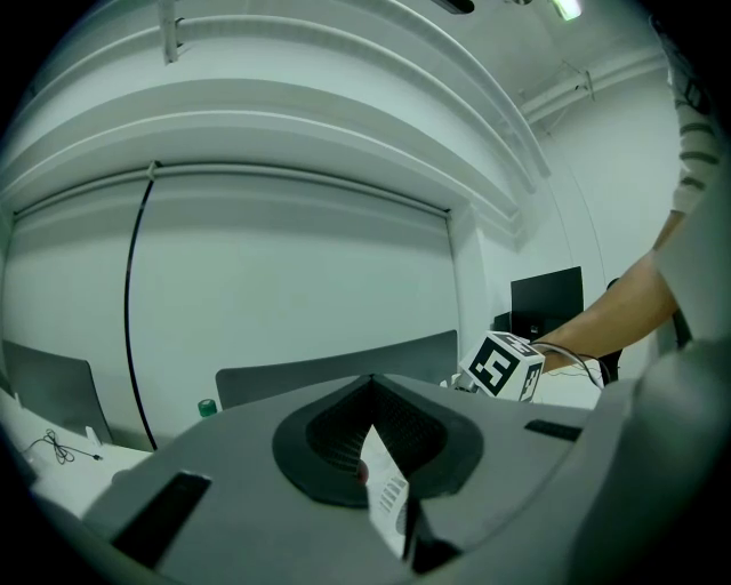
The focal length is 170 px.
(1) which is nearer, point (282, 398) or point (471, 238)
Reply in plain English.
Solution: Point (282, 398), it seems.
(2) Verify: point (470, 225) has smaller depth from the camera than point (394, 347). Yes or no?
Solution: No
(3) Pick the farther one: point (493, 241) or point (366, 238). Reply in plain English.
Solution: I think point (493, 241).
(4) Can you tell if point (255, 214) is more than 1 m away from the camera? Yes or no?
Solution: No
